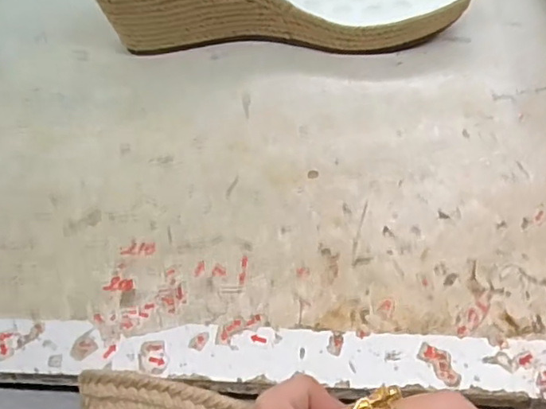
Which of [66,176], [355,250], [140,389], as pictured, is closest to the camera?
[140,389]

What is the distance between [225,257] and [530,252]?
15.8 cm

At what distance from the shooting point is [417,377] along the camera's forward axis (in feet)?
0.853

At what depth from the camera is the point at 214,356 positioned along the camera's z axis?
271 millimetres

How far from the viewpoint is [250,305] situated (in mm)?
287

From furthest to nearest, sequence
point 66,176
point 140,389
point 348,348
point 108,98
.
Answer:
point 108,98
point 66,176
point 348,348
point 140,389

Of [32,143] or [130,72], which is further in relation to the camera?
[130,72]

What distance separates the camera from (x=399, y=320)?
0.278 metres

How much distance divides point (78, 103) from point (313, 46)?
0.533ft

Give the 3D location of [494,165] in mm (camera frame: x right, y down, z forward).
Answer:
(128, -22, 330)

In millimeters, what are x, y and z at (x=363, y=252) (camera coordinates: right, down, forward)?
(47, 25, 301)

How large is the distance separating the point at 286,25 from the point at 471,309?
228mm

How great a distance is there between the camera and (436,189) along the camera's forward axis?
0.322 meters

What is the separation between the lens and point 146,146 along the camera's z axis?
1.172 feet

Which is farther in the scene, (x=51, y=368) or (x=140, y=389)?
(x=51, y=368)

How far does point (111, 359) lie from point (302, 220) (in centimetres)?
11.8

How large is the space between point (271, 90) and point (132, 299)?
166mm

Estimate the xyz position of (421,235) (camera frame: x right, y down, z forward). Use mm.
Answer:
(79, 17, 305)

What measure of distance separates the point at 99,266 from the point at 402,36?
242 mm

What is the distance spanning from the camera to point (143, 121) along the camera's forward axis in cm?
37.1

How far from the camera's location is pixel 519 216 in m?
0.307

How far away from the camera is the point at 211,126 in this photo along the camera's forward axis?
0.363 metres

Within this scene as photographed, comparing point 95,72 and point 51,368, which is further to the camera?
point 95,72
